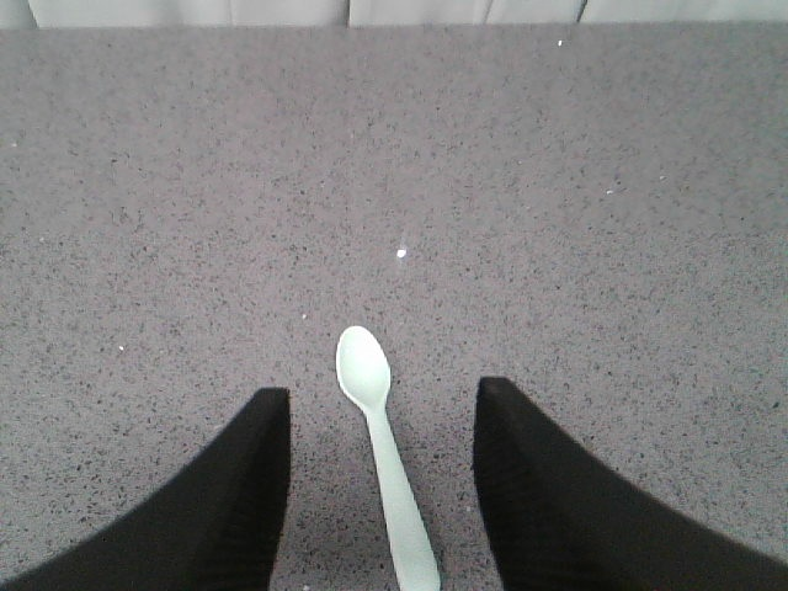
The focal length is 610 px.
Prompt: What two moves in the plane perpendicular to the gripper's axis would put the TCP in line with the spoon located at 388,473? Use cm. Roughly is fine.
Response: 1 centimetre right and 16 centimetres down to line up with the spoon located at 388,473.

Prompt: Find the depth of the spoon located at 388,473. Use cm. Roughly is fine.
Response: 34 centimetres from the camera.

